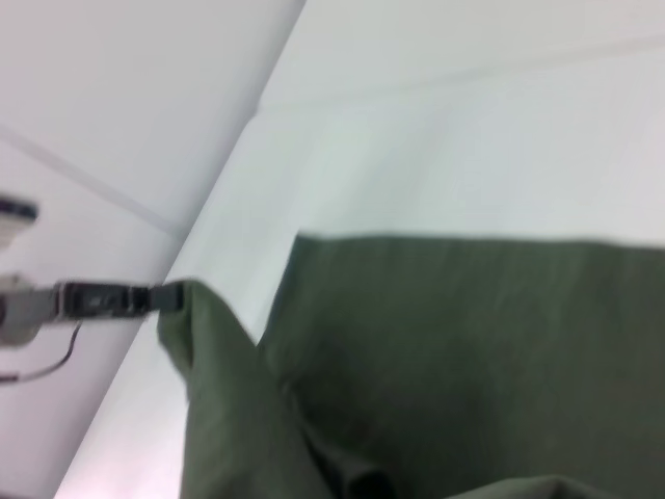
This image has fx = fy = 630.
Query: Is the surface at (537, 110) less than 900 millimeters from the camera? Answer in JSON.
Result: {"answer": true}
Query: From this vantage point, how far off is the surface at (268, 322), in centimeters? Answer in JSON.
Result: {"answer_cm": 60.3}
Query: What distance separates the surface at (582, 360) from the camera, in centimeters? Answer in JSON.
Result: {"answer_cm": 36.1}
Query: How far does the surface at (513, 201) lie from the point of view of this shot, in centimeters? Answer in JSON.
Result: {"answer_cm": 46.9}
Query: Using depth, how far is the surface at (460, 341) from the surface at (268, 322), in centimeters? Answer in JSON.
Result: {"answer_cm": 22.9}
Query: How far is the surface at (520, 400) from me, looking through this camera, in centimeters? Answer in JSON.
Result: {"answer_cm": 37.6}
